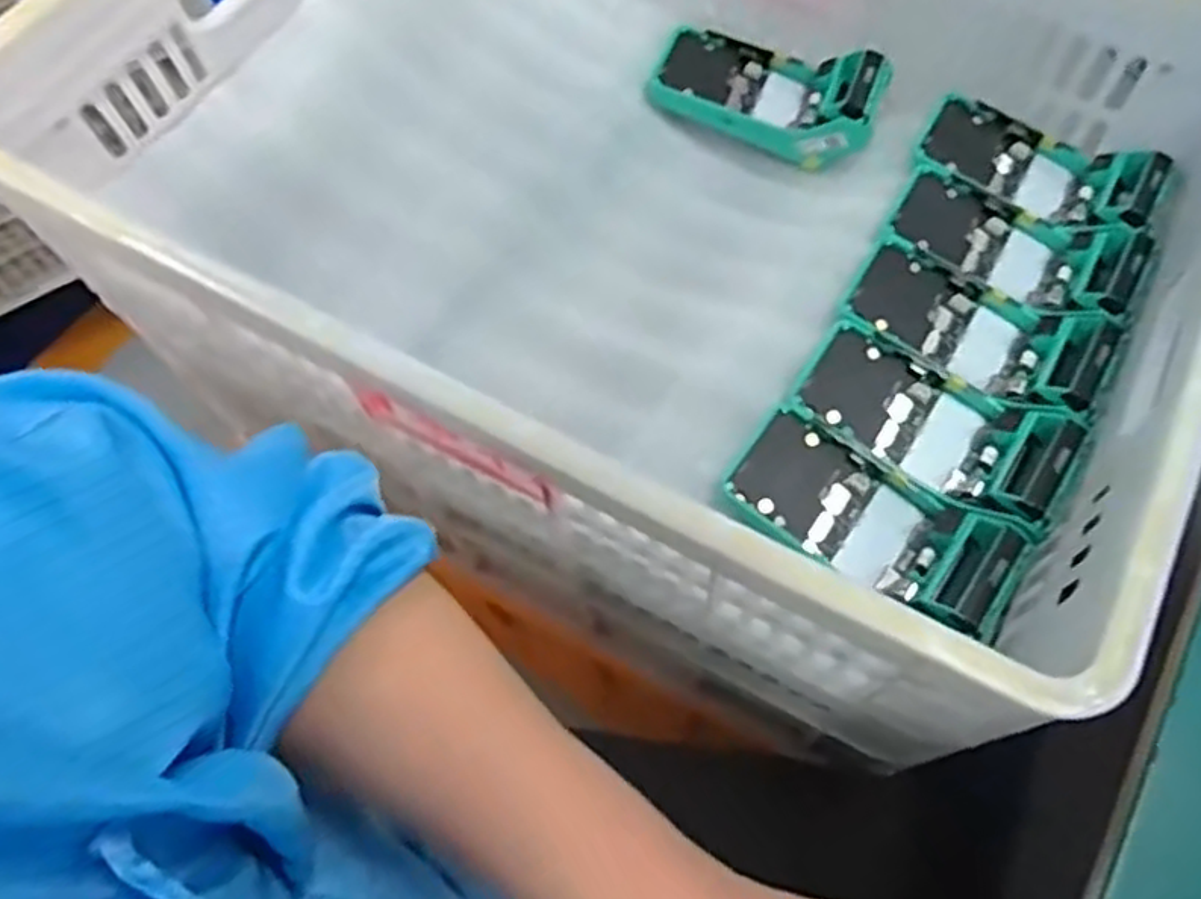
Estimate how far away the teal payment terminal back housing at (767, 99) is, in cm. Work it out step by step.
Opposite edges: (645, 85), (876, 114)
True size ≈ 17.7 cm
Apparent size = √((876 - 645)² + (114 - 85)²) = 233 px
Focal length ≈ 900 px
Distance from the camera = focal length × true size / apparent size = 900 × 17.7 / 233 = 68.4 cm
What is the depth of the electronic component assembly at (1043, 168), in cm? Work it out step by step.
Opposite edges: (922, 137), (1158, 203)
True size ≈ 17.3 cm
Apparent size = √((1158 - 922)² + (203 - 137)²) = 245 px
Distance from the camera = focal length × true size / apparent size = 900 × 17.3 / 245 = 63.6 cm
